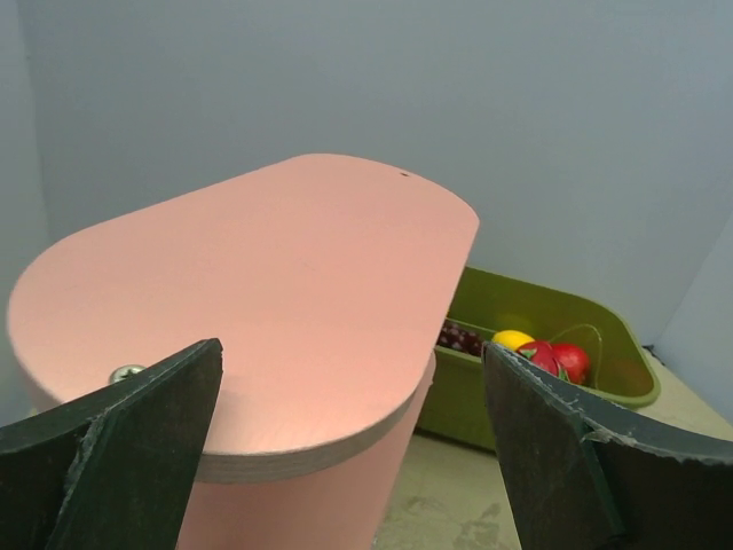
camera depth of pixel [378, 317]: 8 in
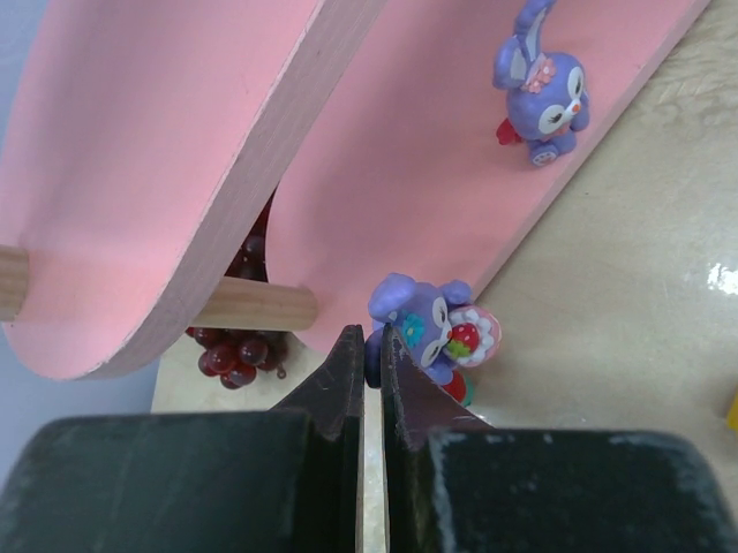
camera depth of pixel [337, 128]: 13 in
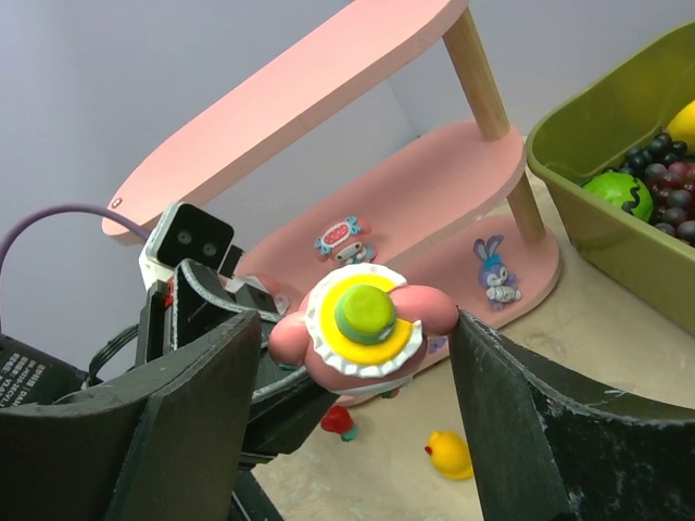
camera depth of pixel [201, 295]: 9 in
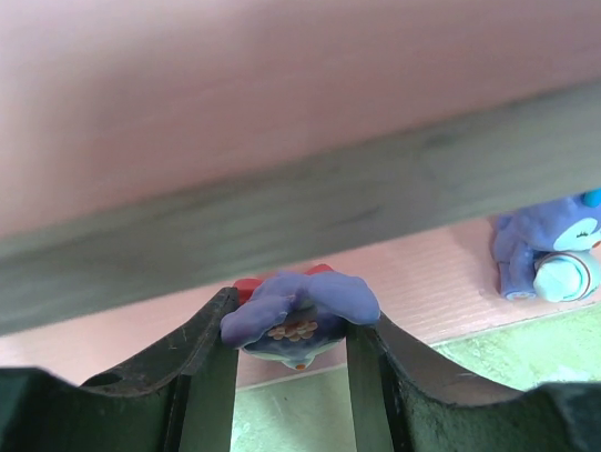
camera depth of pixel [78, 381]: 7 in
